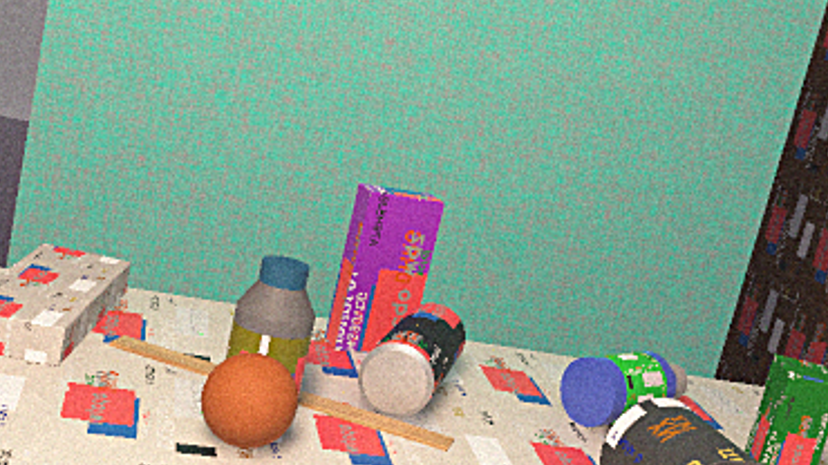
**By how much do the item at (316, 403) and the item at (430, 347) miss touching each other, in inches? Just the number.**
0.2

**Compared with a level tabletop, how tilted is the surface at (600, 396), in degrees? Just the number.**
90

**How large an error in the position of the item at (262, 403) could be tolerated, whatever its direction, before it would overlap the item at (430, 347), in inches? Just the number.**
3.4

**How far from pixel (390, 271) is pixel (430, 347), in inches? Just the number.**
4.6

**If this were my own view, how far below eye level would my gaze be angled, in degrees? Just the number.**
12

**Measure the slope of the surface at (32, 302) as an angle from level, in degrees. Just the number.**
0

